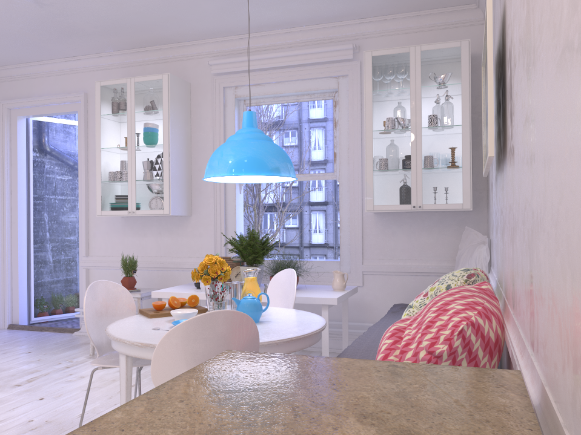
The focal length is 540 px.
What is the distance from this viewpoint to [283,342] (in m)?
2.40

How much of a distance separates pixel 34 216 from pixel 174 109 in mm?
2493

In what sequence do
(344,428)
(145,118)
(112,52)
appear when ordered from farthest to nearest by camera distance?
(112,52)
(145,118)
(344,428)

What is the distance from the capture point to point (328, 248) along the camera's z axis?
8.29 meters

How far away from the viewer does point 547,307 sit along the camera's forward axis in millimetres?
1018

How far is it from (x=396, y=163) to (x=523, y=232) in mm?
2867

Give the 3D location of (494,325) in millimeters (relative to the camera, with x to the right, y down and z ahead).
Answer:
(726, 385, 1913)

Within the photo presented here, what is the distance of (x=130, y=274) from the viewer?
16.2 feet

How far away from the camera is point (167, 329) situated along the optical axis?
2.65 metres

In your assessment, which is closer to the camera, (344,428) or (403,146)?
(344,428)

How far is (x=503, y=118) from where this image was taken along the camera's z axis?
2.29 meters

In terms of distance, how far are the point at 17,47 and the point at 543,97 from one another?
5569mm

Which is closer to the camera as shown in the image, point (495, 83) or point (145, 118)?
point (495, 83)

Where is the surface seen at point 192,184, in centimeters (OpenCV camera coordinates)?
(-97, -32, 529)

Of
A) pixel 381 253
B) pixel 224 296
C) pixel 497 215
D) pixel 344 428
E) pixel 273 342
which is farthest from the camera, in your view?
pixel 381 253

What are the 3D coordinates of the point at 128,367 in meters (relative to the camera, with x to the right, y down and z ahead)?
(-0.75, 0.69, 2.47)

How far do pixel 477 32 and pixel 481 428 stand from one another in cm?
431

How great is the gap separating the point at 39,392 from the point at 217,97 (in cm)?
299

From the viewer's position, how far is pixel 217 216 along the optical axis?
5.20m

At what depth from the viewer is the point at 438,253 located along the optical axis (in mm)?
4548

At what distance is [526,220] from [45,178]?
6.12 metres

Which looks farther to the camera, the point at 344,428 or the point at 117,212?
the point at 117,212

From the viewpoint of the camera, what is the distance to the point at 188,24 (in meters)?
4.79
